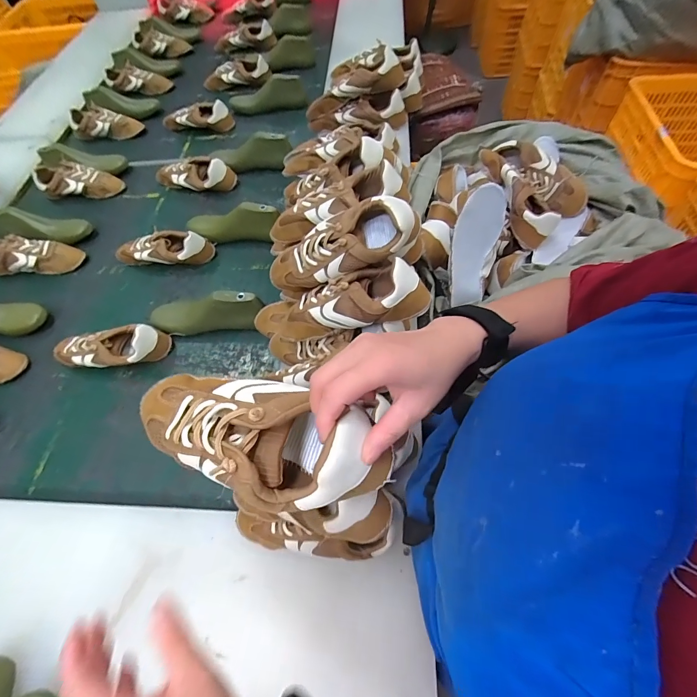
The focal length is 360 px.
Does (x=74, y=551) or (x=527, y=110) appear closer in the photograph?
(x=74, y=551)

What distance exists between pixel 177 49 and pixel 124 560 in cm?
176.1

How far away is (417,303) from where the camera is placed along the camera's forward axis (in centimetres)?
47.1

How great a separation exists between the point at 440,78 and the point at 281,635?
69.52 inches

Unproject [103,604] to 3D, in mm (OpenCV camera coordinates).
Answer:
(-334, 348, 485)

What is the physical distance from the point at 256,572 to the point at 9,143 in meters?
1.373

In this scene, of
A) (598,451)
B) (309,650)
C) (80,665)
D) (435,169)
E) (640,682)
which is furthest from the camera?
(435,169)

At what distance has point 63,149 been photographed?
994mm

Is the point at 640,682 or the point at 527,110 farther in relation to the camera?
the point at 527,110

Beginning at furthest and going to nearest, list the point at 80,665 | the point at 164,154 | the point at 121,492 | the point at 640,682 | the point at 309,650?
the point at 164,154
the point at 121,492
the point at 309,650
the point at 80,665
the point at 640,682

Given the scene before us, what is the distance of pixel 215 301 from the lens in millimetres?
660

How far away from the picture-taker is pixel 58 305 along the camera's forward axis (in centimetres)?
80.7

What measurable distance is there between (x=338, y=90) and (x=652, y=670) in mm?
1081

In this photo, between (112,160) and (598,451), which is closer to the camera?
(598,451)

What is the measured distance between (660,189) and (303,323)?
1046mm

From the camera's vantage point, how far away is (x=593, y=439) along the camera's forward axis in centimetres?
18.2

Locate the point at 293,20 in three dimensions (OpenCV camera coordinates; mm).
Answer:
(-217, -1304, 1417)

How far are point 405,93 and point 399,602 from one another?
1.148m

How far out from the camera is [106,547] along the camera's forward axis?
0.526 metres

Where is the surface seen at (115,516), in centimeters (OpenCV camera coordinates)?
(-35.6, 25.7, 54.5)

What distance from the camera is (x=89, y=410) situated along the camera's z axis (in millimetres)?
666

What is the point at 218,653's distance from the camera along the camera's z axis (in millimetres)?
443

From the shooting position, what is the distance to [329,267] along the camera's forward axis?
1.610 ft
